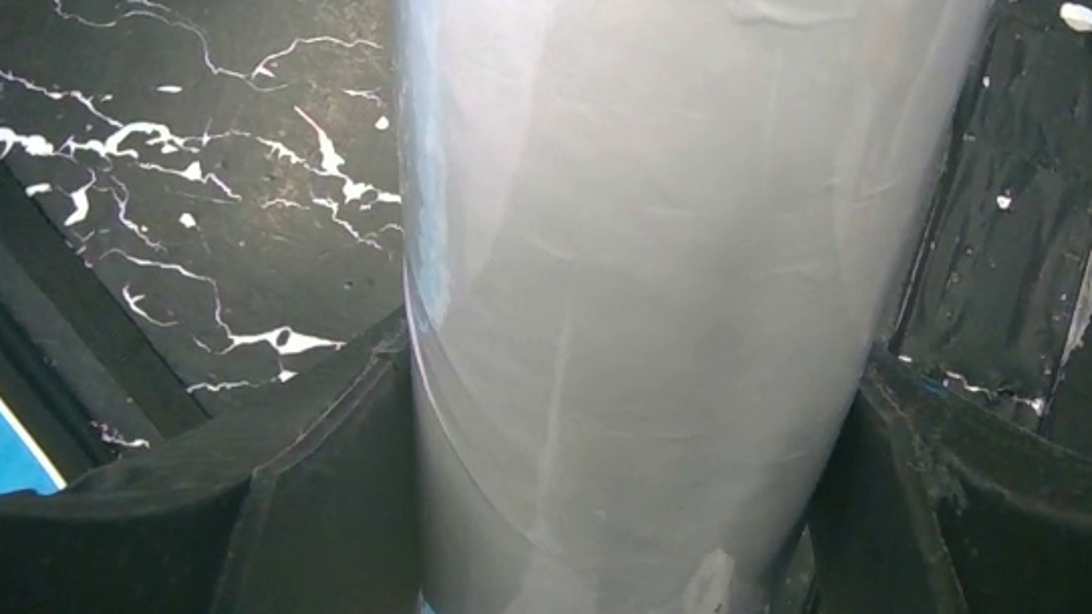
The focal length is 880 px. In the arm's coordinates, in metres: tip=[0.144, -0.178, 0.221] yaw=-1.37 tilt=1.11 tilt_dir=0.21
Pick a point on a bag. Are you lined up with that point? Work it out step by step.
Bag: pixel (679, 182)
Where the gripper would land if lowered straight down: (617, 313)
Error right in the picture ≈ 0.007 m
Error up in the picture ≈ 0.002 m
Picture right, in the arm's axes = (cos(yaw), sin(yaw)) = (cos(-1.37), sin(-1.37)) = (0.199, -0.980)
Picture up, in the arm's axes = (-sin(yaw), cos(yaw)) = (0.980, 0.199)
Move = error right * picture right + error up * picture up = 0.007 * (0.199, -0.980) + 0.002 * (0.980, 0.199) = (0.003, -0.006) m
Target = tip + move = (0.144, -0.178) + (0.003, -0.006) = (0.147, -0.184) m
Length of the move = sqrt(0.003^2 + (-0.006)^2) = 0.007 m
Lined up (within 0.02 m)? 0.007 < 0.02, so yes
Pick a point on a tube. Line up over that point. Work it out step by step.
Tube: pixel (700, 81)
Where the gripper would land if lowered straight down: (617, 313)
Error right in the picture ≈ 0.009 m
Error up in the picture ≈ 0.008 m
Picture right, in the arm's axes = (cos(yaw), sin(yaw)) = (cos(-1.37), sin(-1.37)) = (0.199, -0.980)
Picture up, in the arm's axes = (-sin(yaw), cos(yaw)) = (0.980, 0.199)
Move = error right * picture right + error up * picture up = 0.009 * (0.199, -0.980) + 0.008 * (0.980, 0.199) = (0.010, -0.007) m
Target = tip + move = (0.144, -0.178) + (0.010, -0.007) = (0.154, -0.185) m
Length of the move = sqrt(0.010^2 + (-0.007)^2) = 0.012 m
Lined up to begin with (within 0.02 m)? 0.012 < 0.02, so yes
